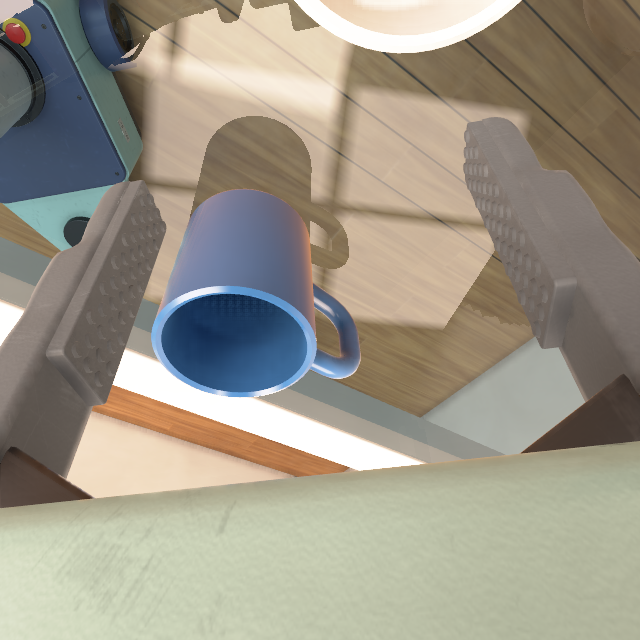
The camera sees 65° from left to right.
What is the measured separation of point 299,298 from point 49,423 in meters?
0.131

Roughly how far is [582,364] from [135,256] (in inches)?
3.72

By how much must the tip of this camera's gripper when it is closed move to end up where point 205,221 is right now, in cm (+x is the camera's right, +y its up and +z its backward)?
(-4.9, 0.9, -10.2)

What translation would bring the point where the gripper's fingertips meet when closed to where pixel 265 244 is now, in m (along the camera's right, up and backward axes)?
(-0.020, -0.004, -0.087)

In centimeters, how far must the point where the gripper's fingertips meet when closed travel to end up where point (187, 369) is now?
13.1

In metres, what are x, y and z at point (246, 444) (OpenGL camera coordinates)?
(-0.344, -0.582, -2.343)

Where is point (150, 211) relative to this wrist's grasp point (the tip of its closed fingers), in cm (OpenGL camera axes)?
(-4.0, -0.9, 0.2)

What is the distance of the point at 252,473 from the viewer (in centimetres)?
241.4

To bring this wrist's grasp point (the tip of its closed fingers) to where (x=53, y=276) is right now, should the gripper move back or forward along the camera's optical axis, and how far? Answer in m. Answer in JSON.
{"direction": "back", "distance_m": 0.028}

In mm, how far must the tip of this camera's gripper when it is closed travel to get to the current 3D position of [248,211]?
107

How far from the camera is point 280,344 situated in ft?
0.823

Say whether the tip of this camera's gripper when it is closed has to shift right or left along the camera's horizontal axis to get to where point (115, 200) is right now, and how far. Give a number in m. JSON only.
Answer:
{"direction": "left", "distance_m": 0.046}

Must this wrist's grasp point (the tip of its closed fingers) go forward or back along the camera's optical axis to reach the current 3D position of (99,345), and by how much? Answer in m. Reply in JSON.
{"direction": "back", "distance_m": 0.033}

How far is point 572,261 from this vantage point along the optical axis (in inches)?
3.09

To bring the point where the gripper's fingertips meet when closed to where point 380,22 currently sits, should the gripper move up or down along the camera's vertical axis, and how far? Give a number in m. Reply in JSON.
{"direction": "up", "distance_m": 0.042}

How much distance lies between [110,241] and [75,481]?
2.112 m

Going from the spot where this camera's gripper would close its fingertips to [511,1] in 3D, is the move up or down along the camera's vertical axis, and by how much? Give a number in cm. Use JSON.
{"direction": "up", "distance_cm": 4.0}

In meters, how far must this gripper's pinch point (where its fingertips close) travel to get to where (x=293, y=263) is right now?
0.092

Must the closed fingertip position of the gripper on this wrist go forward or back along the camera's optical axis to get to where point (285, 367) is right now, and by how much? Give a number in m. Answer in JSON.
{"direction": "forward", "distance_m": 0.108}

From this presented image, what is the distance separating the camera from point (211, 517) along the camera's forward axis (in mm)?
42
